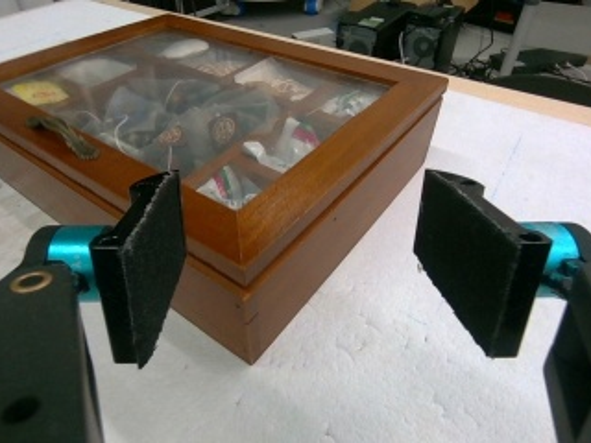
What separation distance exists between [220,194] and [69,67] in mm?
195

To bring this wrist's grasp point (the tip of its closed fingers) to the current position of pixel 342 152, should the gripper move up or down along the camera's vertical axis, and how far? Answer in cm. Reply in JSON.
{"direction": "up", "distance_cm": 4.0}

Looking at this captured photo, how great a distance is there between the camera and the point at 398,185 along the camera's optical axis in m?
0.254

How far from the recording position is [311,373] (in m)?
0.175

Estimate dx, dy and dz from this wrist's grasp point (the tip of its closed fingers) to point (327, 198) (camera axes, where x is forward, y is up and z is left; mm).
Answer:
(62, 16, -12)

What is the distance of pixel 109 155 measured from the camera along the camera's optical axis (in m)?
0.188

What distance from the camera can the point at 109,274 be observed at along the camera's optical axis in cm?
7.1

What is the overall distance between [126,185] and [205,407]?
10.0 cm

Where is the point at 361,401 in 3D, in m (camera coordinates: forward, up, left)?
(0.167, -0.074, -0.027)

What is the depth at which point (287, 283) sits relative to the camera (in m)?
0.168

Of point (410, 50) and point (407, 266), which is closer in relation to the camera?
point (407, 266)

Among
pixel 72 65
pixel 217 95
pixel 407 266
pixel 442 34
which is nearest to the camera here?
pixel 407 266

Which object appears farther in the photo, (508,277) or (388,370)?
(388,370)

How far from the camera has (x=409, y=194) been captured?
267mm

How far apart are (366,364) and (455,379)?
0.123ft

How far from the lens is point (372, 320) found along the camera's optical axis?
0.645ft

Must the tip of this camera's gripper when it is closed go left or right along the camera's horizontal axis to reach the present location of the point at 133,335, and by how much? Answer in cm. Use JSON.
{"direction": "left", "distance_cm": 3.2}

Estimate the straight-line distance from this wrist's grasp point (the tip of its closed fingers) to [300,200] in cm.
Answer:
5.7

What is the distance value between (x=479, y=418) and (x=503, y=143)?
220 mm

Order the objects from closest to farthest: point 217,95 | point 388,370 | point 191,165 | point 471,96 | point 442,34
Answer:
1. point 388,370
2. point 191,165
3. point 217,95
4. point 471,96
5. point 442,34

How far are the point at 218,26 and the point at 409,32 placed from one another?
56.23 inches

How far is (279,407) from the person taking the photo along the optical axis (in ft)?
0.539

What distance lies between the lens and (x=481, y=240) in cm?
8.3

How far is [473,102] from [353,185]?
0.231 metres

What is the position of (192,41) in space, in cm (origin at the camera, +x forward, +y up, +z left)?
(32.0, 14.6, 8.3)

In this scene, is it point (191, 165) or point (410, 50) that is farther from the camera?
point (410, 50)

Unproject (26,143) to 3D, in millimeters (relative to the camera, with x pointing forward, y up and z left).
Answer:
(199, 41, 140)
